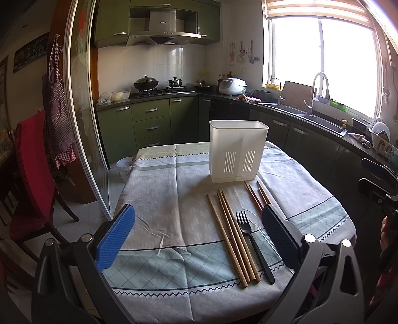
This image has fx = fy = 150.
Question: how far away is the reddish chopsticks located at (254, 198) from the camera in this shot
Answer in centimetres. Digits only.
Answer: 35

Question: Depth of the surface at (179, 179) from the viewer (centimetres)? Digits only.
Answer: 42

Question: Which is closer to the camera if you compare the surface at (319, 237) and the surface at (197, 113)?
Answer: surface at (319, 237)

Question: Estimate the distance from the camera to the surface at (139, 157). Answer in centimetres. Digits only.
Answer: 53

Question: Camera-to-surface at (91, 202) range (centimetres)? Digits only.
Answer: 121

Question: What's the depth to the surface at (251, 54) (centimetres)? Digits only.
Answer: 150

Question: Estimate the distance from the camera to the surface at (87, 109). Answer in centimetres. Digits only.
Answer: 101

